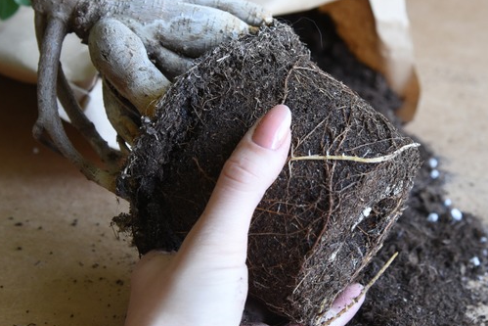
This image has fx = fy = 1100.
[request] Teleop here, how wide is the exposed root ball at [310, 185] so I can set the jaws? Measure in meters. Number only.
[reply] 0.090
